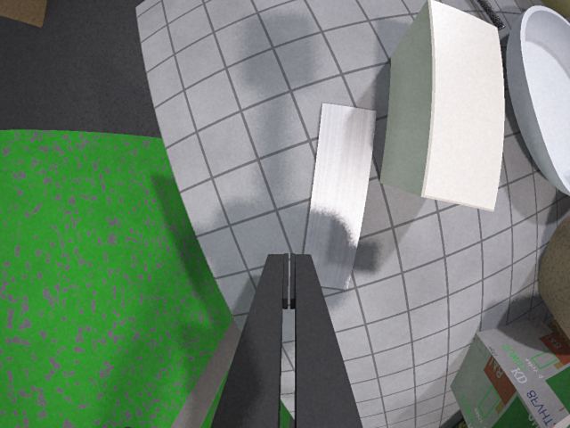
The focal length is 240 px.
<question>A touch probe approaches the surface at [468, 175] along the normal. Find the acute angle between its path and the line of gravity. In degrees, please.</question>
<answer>~0 deg</answer>
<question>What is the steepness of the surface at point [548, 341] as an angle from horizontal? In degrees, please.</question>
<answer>~90 deg</answer>
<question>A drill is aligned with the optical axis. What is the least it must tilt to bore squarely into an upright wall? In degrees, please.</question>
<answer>~76 deg</answer>
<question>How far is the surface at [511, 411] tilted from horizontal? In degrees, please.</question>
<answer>~90 deg</answer>
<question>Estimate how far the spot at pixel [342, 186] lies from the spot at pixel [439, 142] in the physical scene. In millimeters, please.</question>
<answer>~65mm</answer>
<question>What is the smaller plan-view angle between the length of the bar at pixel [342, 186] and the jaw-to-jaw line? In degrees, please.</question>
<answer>~84 deg</answer>
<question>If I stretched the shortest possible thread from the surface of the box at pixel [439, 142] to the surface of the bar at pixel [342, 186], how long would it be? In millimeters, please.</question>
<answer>~7mm</answer>
